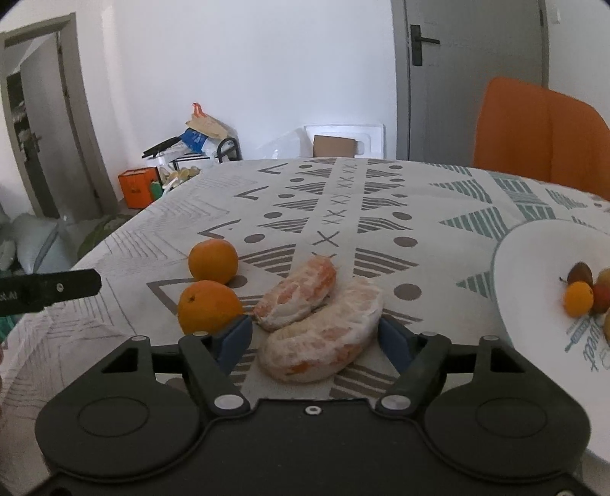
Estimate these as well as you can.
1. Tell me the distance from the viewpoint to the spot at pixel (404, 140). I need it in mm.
1420 mm
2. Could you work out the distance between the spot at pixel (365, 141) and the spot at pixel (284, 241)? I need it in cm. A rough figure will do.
142 cm
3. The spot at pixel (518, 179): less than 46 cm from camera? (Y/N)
Y
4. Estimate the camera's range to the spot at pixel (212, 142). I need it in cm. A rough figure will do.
156 cm
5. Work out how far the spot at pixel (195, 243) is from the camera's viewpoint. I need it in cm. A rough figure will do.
25 cm
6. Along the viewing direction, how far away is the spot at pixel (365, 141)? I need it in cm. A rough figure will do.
148 cm
